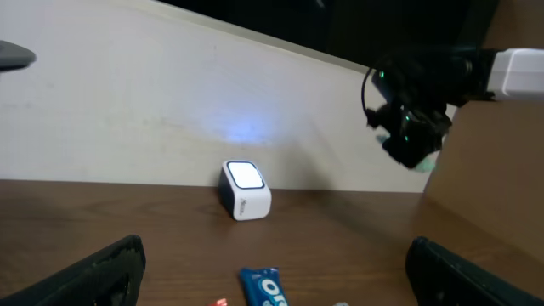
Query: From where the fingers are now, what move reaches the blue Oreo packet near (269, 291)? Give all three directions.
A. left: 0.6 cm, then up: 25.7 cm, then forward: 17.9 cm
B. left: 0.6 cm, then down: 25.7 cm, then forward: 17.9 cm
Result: B. left: 0.6 cm, then down: 25.7 cm, then forward: 17.9 cm
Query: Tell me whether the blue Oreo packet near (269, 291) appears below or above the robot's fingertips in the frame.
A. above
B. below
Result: B. below
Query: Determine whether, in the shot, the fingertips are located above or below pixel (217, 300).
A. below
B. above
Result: B. above
